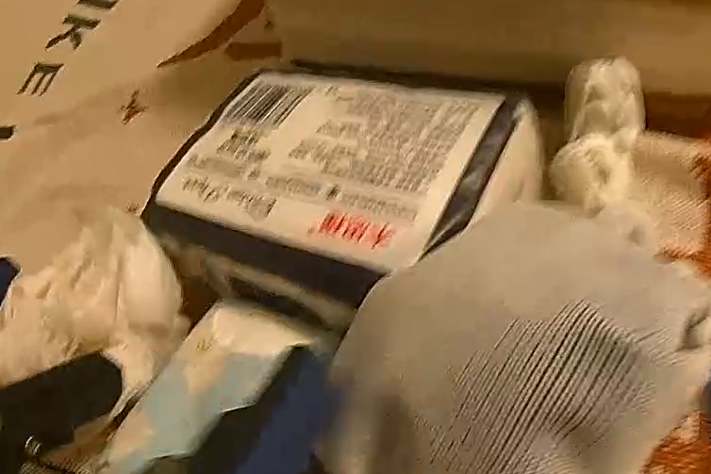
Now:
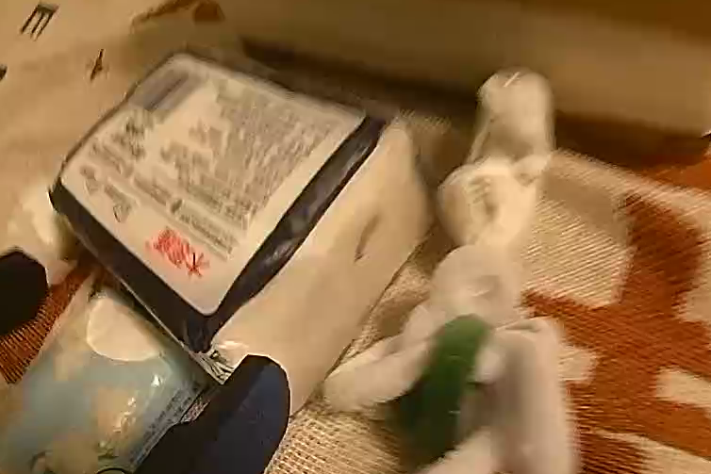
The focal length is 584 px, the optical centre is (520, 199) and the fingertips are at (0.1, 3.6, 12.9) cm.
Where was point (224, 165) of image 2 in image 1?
[376, 150]
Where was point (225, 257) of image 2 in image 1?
[411, 223]
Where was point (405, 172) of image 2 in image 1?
[537, 146]
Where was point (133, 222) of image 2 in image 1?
[279, 216]
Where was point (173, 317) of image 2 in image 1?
[350, 289]
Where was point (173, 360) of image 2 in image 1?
[322, 341]
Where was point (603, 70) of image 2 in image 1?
[661, 50]
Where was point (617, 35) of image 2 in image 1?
[669, 19]
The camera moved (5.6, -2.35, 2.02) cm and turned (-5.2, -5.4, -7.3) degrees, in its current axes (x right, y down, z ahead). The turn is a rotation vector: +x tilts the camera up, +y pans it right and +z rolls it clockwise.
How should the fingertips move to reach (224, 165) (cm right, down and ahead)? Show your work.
Same point in image 1: (376, 150)
Lens distortion: too large to triangulate
Depth ≈ 14.1 cm
Right of the camera ≈ -7.9 cm
Down from the camera ≈ -0.9 cm
Offset = (right, down, depth) − fingertips = (-7.9, -0.9, 14.1) − (0.1, 3.6, 12.9) = (-8.0, -4.5, 1.2) cm
Between the fingers? no
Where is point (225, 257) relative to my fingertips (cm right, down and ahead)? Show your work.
Same point in image 1: (411, 223)
Lens distortion: too large to triangulate
Depth ≈ 12.5 cm
Right of the camera ≈ -7.0 cm
Down from the camera ≈ 1.4 cm
Offset = (right, down, depth) − fingertips = (-7.0, 1.4, 12.5) − (0.1, 3.6, 12.9) = (-7.1, -2.2, -0.4) cm
Between the fingers? no
